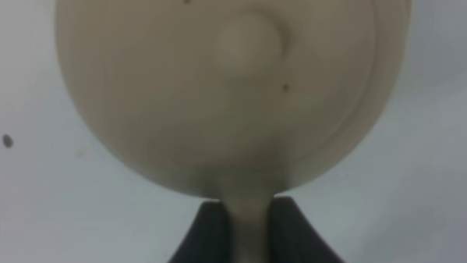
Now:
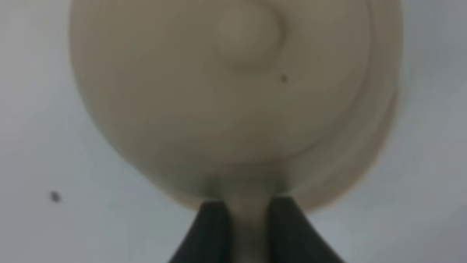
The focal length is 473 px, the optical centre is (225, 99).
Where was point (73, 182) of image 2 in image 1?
[32, 126]
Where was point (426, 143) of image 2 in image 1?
[444, 82]
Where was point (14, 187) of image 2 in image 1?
out of view
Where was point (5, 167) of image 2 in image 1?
out of view
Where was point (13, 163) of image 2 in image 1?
out of view
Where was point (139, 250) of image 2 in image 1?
[113, 204]
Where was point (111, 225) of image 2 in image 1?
[80, 175]
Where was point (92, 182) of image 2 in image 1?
[54, 126]
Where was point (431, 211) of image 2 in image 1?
[446, 160]
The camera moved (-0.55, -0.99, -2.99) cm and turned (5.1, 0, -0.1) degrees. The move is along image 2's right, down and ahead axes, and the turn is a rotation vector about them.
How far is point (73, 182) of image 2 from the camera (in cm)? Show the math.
Same point in image 1: (32, 126)
Lens distortion: small
With the camera's turn undone = (32, 126) rotated by (-5.1, 0, 0.1) degrees = (30, 168)
Disparity in x = 30 - 73 = -43 px
Pixels from centre = 30 - 225 = -195 px
Depth = (focal length × move right - pixels from centre × move ahead) / disparity = (473 × (-0.55) - (-195) × (-2.99)) / (-43) = (-260.15 - 583.05) / (-43) = -843.2 / (-43) = 19.6 cm
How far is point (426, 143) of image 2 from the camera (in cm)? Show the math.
Same point in image 1: (444, 82)
Lens distortion: small
With the camera's turn undone = (444, 82) rotated by (-5.1, 0, 0.1) degrees = (444, 125)
Disparity in x = 444 - 426 = 18 px
Pixels from centre = 444 - 225 = 219 px
Depth = (focal length × move right - pixels from centre × move ahead) / disparity = (473 × (-0.55) - 219 × (-2.99)) / 18 = (-260.15 - (-654.81)) / 18 = 394.66 / 18 = 21.9 cm
